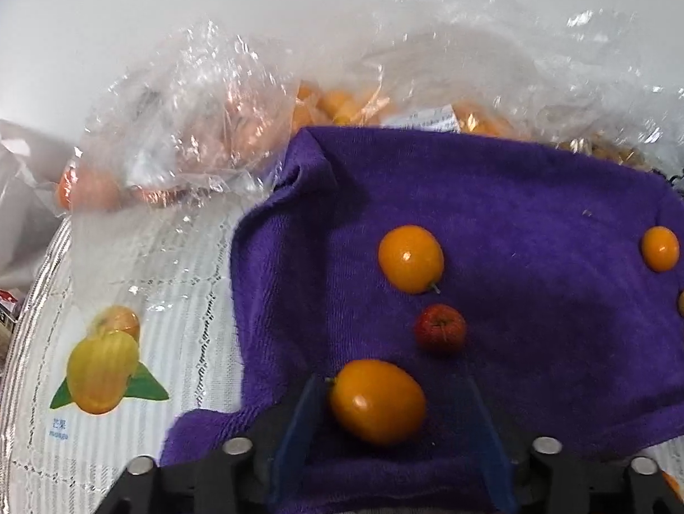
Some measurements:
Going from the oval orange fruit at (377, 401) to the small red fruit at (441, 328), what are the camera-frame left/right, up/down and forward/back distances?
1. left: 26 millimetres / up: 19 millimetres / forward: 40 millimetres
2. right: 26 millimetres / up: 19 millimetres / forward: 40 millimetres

2. right: 26 millimetres / up: 19 millimetres / forward: 40 millimetres

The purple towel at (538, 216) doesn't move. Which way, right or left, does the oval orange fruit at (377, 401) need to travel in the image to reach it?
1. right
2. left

1. right

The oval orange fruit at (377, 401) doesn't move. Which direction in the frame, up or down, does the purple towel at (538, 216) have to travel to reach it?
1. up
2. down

2. down

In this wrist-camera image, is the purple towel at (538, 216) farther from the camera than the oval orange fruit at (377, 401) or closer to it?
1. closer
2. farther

2. farther

